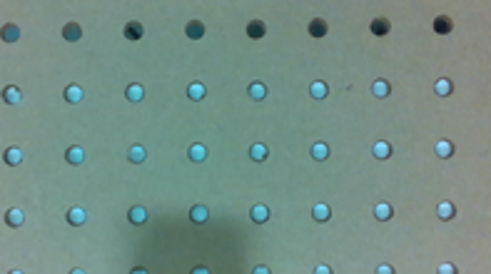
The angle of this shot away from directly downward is 5 deg.
